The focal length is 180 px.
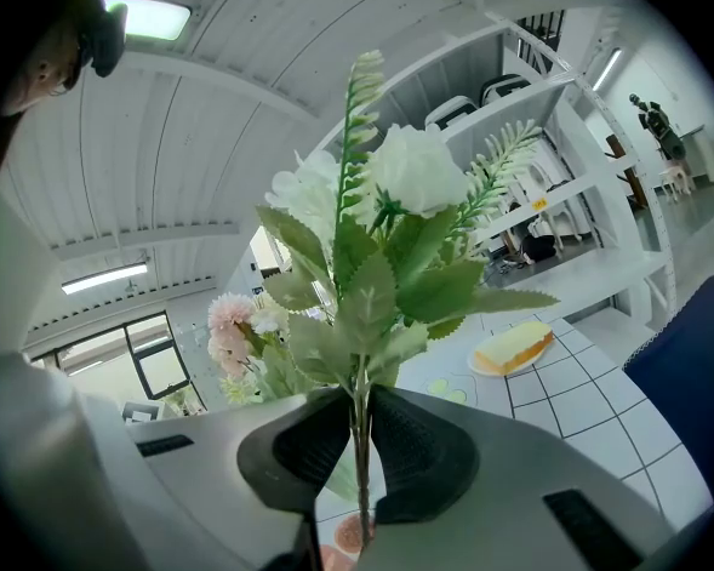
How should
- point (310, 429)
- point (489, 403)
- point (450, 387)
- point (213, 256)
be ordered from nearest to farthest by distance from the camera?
1. point (310, 429)
2. point (489, 403)
3. point (450, 387)
4. point (213, 256)

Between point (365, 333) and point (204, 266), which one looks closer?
point (365, 333)

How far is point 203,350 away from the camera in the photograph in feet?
8.351

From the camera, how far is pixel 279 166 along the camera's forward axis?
1980mm

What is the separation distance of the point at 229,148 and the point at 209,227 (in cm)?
125.2

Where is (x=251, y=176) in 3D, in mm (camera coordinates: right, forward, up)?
(-1290, 1905, 1351)

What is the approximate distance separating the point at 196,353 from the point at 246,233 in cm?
226.2

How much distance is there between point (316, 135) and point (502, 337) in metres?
2.447

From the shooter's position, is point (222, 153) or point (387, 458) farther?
point (222, 153)

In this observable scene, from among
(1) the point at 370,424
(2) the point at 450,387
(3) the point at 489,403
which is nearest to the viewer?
(1) the point at 370,424

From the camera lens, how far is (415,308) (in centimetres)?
9.9

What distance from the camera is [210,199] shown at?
72.53 inches

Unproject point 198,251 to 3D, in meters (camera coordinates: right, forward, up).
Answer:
(-2.607, 2.457, 0.590)

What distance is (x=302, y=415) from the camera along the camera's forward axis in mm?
66

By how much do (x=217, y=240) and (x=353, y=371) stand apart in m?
3.421

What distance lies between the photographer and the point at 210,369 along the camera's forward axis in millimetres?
2504

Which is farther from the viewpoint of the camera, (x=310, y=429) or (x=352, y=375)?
(x=352, y=375)

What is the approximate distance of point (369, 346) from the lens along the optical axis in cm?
9.4

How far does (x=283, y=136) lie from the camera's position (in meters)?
1.611

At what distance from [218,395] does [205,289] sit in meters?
2.139

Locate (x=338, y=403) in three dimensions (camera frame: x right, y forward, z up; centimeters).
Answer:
(-1.0, 8.7, -6.3)

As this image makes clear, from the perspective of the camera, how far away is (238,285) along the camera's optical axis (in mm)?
3712

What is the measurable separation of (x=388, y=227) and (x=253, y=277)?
466.3 cm
